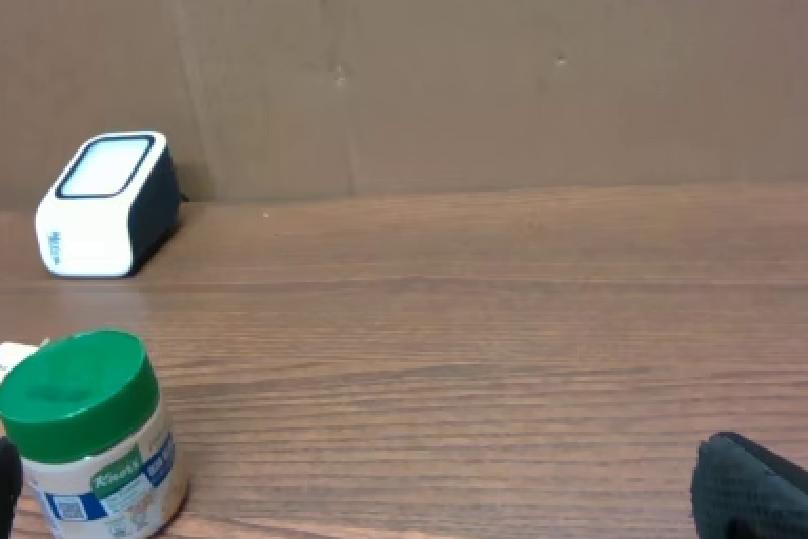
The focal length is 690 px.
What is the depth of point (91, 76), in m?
0.679
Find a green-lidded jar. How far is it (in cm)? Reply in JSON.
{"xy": [76, 396], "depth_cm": 29.1}
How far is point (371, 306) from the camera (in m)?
0.482
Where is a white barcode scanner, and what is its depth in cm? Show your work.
Location: (106, 220)
Opposite edges: (41, 204), (177, 204)
Span in the image = 177 - 41 = 136 px
Physical span ~ 11.5 cm
Distance from the camera = focal length * physical span / span in the image = 690 * 11.5 / 136 = 58.3 cm
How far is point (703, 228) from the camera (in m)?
0.521
